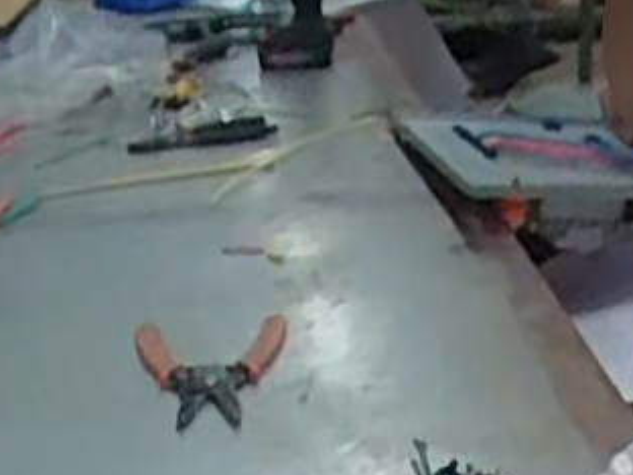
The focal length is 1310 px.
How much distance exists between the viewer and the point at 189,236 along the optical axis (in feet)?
4.06

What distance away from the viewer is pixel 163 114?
1.70 meters

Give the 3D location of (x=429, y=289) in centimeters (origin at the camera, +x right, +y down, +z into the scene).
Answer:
(9.2, 4.2, 107.8)

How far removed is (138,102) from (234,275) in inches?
27.34

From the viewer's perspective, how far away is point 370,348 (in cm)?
96.5

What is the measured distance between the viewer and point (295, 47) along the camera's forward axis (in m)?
2.14

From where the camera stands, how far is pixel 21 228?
1262 millimetres

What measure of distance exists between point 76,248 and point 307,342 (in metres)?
0.34

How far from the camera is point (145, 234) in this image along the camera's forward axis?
1242 mm

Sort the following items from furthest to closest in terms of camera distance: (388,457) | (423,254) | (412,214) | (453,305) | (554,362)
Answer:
(412,214), (423,254), (453,305), (554,362), (388,457)

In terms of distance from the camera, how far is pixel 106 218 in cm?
130.4

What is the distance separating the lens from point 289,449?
2.707 ft

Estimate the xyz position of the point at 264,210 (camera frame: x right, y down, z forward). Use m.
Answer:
(-0.051, -0.027, 1.294)

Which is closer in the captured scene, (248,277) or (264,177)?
(248,277)

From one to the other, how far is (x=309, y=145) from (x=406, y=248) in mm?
366

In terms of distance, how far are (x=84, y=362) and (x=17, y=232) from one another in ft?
0.94

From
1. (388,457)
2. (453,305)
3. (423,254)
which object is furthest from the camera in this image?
(423,254)

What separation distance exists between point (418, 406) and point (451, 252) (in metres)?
0.32

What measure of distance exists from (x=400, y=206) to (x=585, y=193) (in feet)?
0.58

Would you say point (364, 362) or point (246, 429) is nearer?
point (246, 429)

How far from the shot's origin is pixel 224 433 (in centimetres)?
84.5

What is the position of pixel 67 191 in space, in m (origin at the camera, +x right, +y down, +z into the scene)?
(-0.269, -0.050, 1.400)

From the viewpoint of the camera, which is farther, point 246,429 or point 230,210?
point 230,210
